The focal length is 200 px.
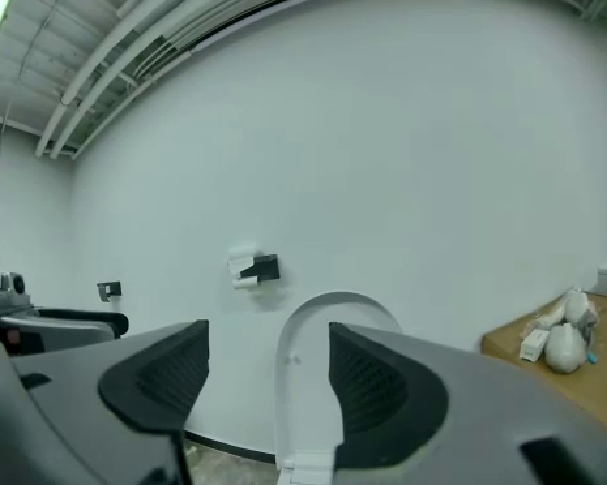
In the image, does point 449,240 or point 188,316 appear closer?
point 449,240

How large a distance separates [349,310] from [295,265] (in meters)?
0.283

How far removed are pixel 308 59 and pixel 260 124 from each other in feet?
1.427

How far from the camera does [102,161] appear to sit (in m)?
1.073

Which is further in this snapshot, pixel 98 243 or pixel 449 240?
pixel 98 243

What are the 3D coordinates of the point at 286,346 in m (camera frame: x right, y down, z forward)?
(-0.040, 0.289, 0.519)

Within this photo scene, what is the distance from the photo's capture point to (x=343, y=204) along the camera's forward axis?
2.350ft

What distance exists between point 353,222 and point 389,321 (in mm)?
351

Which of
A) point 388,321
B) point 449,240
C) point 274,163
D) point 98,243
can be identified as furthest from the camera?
point 98,243

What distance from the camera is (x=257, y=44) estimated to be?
807mm

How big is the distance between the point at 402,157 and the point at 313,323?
2.132ft

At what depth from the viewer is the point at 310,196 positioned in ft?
2.432

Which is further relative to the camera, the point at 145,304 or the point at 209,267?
the point at 145,304

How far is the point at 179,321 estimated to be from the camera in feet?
2.776

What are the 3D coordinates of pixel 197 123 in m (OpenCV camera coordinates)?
(-0.560, -0.656, 0.860)

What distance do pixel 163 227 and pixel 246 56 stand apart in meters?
1.095

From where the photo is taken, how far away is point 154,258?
35.02 inches

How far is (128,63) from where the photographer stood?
0.687 meters

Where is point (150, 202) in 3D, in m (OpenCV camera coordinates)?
(-0.873, -0.221, 0.909)

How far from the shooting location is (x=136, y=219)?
0.934 m

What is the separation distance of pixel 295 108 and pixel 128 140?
1301 mm

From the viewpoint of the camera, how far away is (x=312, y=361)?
513 millimetres

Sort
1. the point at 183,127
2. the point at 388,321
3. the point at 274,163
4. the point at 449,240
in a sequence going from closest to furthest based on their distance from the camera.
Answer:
the point at 388,321, the point at 449,240, the point at 274,163, the point at 183,127
